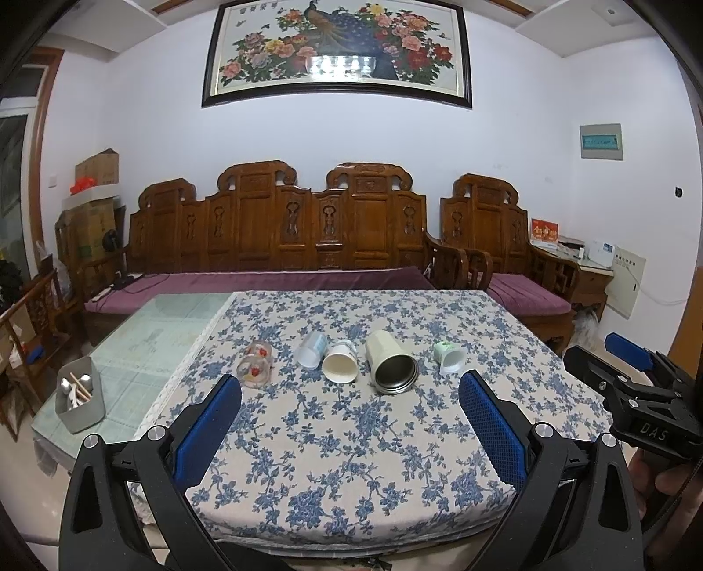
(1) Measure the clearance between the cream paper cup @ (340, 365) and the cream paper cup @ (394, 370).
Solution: approximately 22 mm
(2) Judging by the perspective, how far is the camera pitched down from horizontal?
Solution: approximately 21 degrees
